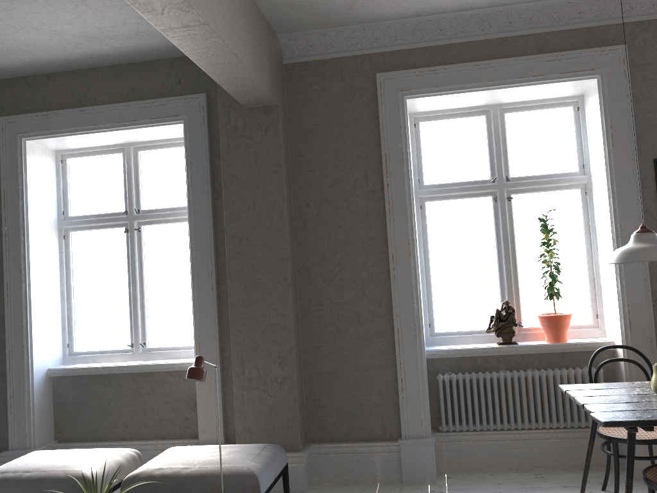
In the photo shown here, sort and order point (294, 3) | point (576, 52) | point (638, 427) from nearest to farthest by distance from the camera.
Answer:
1. point (638, 427)
2. point (294, 3)
3. point (576, 52)

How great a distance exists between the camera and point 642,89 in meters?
3.97

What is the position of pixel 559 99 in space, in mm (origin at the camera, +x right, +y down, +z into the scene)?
(1603, -1141, 4405)

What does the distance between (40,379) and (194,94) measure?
8.53 ft

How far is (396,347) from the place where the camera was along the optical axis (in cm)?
408

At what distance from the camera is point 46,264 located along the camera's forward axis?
4747 mm

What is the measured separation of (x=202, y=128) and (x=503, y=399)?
3.03m

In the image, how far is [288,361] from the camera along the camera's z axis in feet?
13.2

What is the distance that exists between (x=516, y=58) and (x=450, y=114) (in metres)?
0.68

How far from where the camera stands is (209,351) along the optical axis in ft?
14.1

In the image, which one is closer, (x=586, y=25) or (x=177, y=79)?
(x=586, y=25)

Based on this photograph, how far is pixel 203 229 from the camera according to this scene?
14.2 ft

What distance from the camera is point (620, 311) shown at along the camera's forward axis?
3916 mm

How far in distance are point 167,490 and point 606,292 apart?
323cm

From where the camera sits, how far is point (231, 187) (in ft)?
13.6

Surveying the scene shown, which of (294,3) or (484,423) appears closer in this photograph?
(294,3)

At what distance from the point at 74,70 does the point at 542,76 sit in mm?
3647

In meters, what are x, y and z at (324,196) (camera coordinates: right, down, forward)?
(-0.21, -0.38, 4.25)

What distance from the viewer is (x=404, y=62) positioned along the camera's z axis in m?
4.22

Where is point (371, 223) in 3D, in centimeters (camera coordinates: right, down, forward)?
(14, -17, 419)

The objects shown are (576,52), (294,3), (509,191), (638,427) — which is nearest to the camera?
(638,427)

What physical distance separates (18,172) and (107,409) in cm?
204
